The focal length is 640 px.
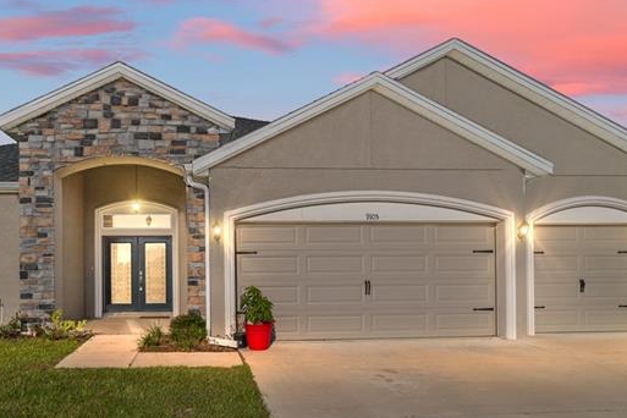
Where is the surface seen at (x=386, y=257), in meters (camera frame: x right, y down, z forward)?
(1.37, 0.96, 12.76)

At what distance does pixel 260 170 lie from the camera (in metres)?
12.1

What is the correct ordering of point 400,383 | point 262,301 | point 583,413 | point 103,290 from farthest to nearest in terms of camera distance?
point 103,290 → point 262,301 → point 400,383 → point 583,413

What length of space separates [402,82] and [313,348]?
281 inches

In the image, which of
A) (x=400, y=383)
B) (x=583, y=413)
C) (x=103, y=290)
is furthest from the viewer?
(x=103, y=290)

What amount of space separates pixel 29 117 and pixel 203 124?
3.54 metres

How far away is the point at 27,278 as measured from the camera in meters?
12.6

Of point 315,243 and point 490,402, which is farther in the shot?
point 315,243

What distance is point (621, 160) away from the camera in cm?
1469

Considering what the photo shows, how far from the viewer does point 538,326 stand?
544 inches

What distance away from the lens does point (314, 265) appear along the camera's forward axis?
40.8ft

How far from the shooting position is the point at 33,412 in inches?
246

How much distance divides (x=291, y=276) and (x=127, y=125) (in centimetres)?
463

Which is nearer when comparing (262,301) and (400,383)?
(400,383)

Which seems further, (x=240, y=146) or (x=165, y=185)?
(x=165, y=185)

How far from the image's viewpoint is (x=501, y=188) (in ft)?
43.3

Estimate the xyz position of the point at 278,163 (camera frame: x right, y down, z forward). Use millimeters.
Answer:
(-699, -837, 12229)

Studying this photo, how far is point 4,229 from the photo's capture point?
44.9ft

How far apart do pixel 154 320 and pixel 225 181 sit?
16.6ft

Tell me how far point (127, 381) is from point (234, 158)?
5290 mm

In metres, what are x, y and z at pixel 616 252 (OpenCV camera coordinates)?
(6.25, 0.97, 14.50)

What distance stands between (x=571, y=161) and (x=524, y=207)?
1.86 meters

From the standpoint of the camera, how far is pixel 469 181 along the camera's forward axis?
42.8ft
